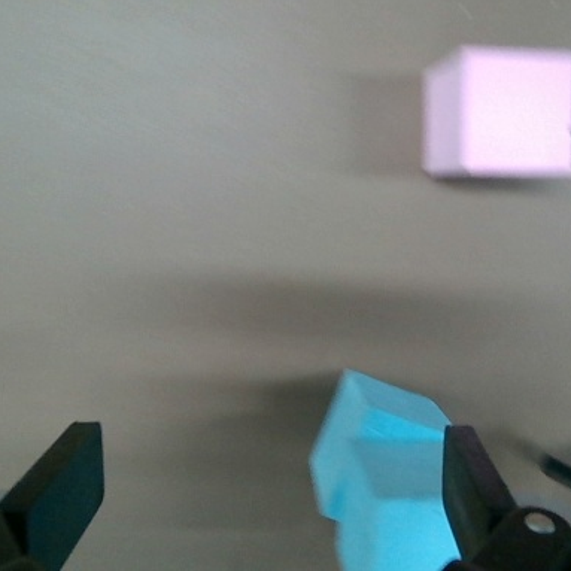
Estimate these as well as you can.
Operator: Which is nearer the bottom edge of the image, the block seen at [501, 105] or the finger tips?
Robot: The finger tips are nearer the bottom of the image than the block seen at [501, 105].
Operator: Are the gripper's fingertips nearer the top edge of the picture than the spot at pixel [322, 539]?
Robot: Yes.
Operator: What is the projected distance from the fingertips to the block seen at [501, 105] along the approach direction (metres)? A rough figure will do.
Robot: Around 0.14 metres to go.
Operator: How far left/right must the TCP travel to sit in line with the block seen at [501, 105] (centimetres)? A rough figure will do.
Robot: Just about 11 centimetres to the right.
